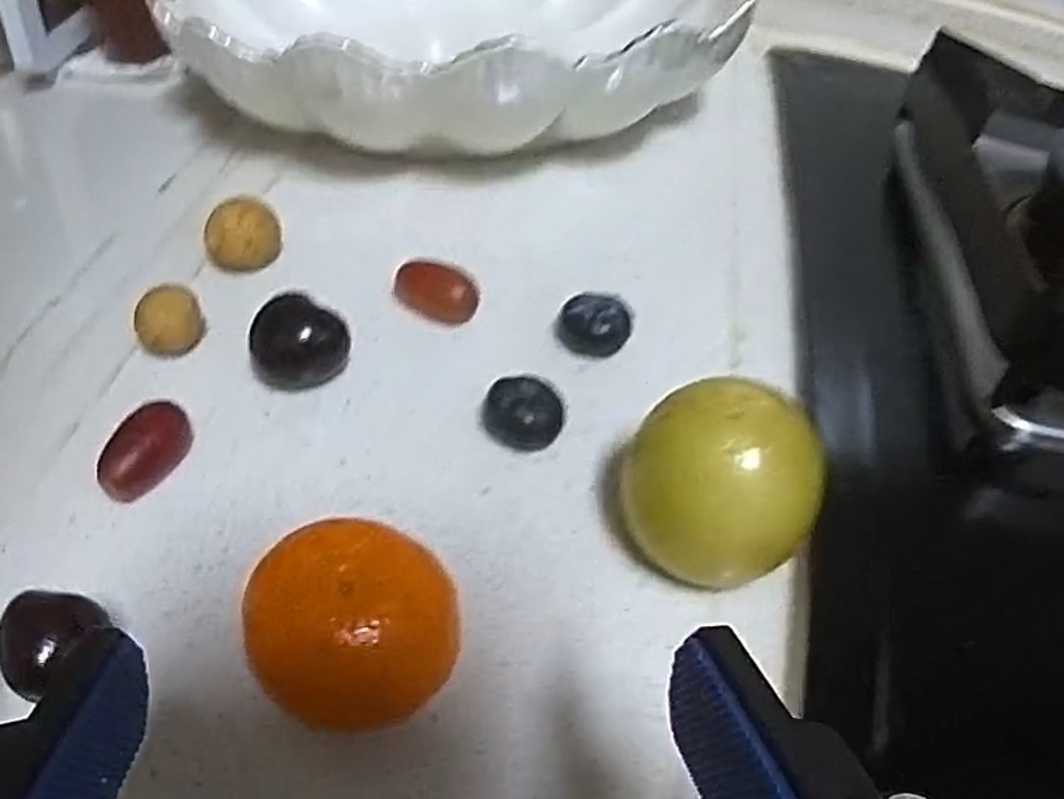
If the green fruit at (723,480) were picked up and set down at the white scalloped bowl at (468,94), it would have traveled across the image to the left.
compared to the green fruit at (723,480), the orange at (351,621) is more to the left in this shot.
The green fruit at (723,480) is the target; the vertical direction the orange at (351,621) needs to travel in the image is up.
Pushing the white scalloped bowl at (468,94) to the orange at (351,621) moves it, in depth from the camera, closer
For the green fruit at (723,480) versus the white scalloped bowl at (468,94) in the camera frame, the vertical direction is down.
